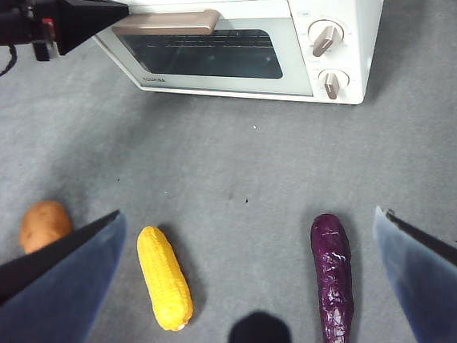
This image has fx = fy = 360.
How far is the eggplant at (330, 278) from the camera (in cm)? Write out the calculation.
Physical size ≈ 3.5 cm
Endpoints: (317, 280), (351, 276)
Apparent size = √((351 − 317)² + (280 − 276)²) = 34 px
Distance from the camera = focal length × physical size / apparent size = 360 × 3.5 / 34 = 37.1 cm
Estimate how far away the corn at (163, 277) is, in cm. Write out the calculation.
Physical size ≈ 4.2 cm
Endpoints: (146, 283), (182, 272)
Apparent size = √((182 − 146)² + (283 − 272)²) = 38 px
Distance from the camera = focal length × physical size / apparent size = 360 × 4.2 / 38 = 39.8 cm
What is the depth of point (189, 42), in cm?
50.9
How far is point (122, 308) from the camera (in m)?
0.456
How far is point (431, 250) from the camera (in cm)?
10.0
